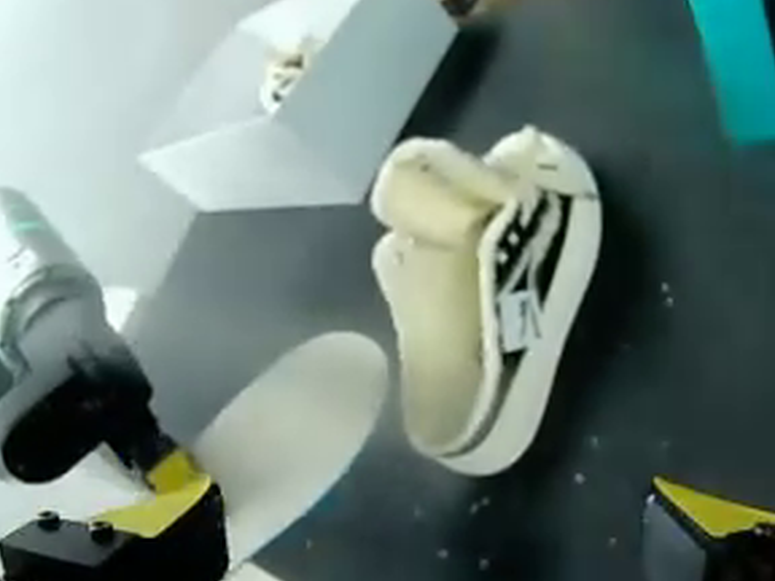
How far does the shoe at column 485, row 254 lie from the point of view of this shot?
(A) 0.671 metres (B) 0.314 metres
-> (B)
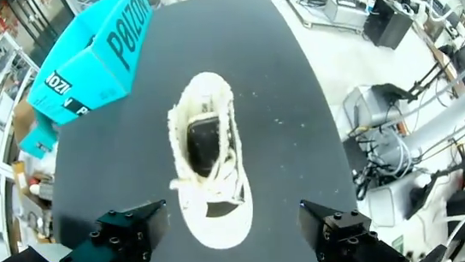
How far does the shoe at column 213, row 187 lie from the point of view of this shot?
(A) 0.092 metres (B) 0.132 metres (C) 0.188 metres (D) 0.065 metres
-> (C)
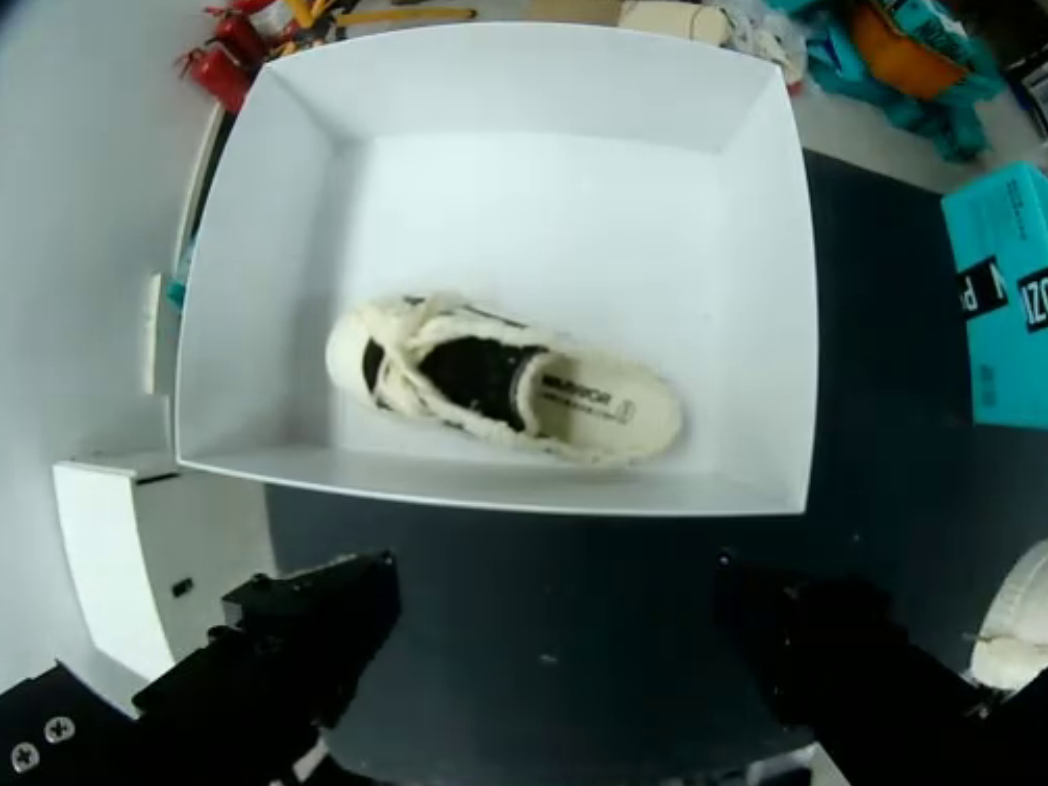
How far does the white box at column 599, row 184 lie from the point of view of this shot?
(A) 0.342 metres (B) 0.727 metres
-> (A)
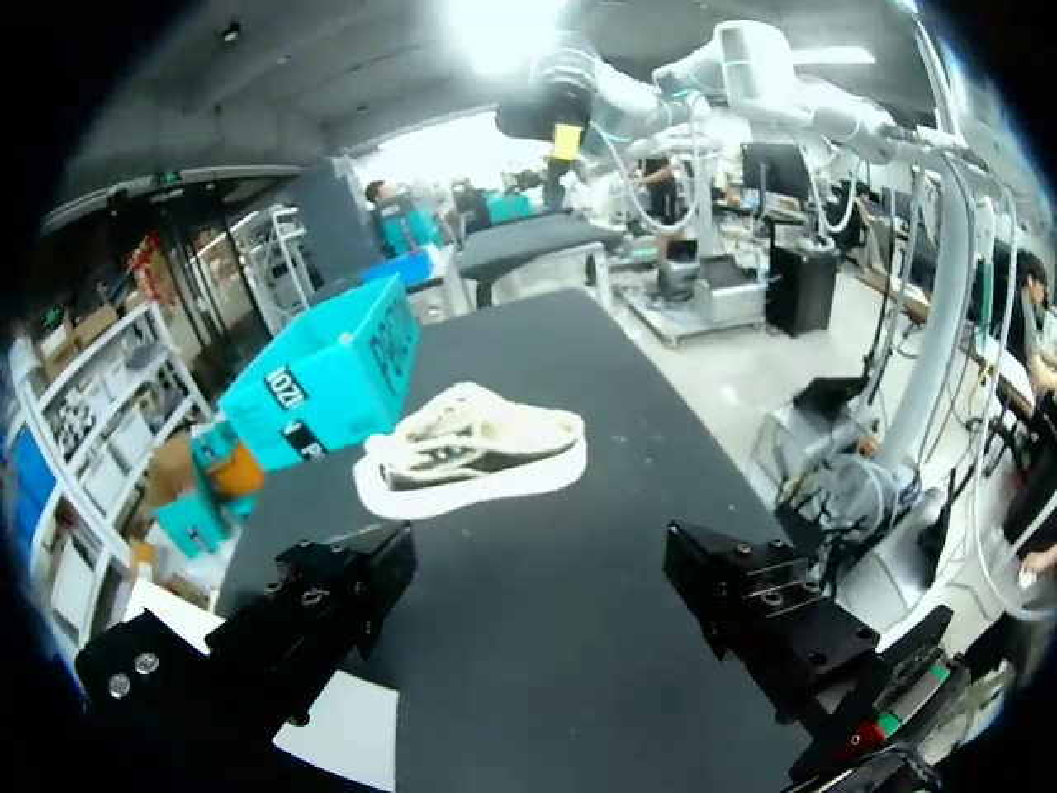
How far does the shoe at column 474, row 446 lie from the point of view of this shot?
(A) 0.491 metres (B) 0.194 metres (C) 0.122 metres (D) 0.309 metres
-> (D)
